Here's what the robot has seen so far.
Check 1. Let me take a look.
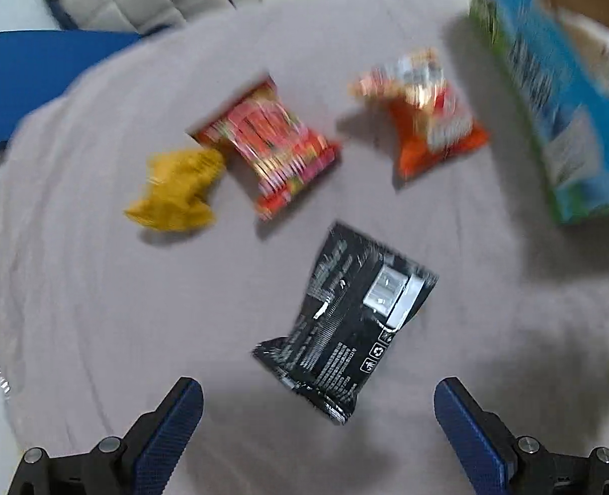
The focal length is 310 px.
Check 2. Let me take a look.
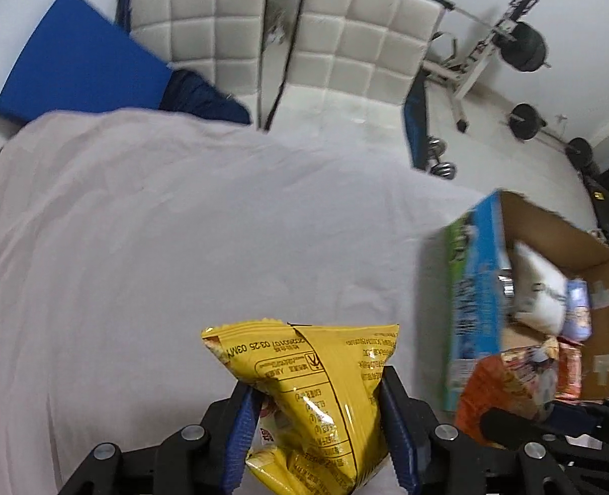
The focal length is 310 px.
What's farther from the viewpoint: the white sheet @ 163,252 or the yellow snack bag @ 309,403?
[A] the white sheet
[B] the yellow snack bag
[A]
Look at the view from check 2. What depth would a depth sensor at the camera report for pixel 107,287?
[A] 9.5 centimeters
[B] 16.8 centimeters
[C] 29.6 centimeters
[C]
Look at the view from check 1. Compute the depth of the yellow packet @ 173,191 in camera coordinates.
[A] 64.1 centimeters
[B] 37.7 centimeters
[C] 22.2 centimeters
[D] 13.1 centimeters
[C]
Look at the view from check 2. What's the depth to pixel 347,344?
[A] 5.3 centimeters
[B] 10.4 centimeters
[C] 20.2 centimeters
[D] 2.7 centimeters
[B]
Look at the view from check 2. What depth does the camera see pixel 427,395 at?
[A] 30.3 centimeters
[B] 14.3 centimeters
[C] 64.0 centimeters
[A]
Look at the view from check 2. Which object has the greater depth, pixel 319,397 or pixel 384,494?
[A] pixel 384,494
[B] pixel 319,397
[A]
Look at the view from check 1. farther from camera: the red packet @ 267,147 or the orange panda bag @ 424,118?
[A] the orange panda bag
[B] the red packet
[B]
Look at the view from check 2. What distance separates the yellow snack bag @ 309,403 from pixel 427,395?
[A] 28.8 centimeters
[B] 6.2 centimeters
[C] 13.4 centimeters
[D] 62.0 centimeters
[A]
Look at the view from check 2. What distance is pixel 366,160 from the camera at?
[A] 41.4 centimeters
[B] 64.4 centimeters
[A]
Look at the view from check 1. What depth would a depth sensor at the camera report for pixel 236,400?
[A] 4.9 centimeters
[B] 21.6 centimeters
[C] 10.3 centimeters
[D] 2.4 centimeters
[B]
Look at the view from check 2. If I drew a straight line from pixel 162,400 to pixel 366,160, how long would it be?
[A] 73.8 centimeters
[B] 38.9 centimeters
[B]
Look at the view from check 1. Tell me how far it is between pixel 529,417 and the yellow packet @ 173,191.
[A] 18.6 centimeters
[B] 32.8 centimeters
[B]
